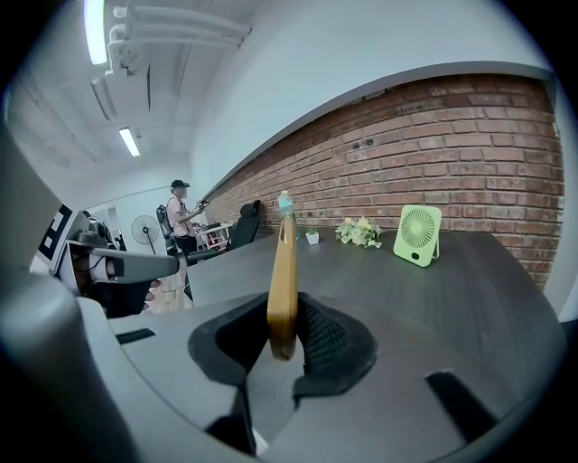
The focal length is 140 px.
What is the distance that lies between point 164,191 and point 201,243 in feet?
8.767

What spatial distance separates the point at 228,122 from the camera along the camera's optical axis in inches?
48.80

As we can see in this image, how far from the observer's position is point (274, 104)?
74.3 cm

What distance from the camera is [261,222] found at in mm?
1510

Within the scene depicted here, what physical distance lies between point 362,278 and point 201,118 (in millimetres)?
3275

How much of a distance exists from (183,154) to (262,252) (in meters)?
4.924

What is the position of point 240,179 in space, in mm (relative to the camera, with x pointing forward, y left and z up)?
(1610, 596, 609)

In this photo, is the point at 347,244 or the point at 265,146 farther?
the point at 265,146

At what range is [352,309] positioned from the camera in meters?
0.242

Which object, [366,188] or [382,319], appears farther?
[366,188]

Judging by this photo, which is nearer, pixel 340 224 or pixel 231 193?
pixel 340 224

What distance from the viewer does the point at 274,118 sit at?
0.786 metres

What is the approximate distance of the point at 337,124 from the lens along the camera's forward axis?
64.7 centimetres

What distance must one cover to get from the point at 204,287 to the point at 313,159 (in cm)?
90.5

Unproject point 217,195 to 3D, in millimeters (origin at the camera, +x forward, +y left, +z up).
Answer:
(2501, 1411, 642)

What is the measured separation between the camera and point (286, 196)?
707 mm

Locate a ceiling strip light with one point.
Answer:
[93, 27]

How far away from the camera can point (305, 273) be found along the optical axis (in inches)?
16.41
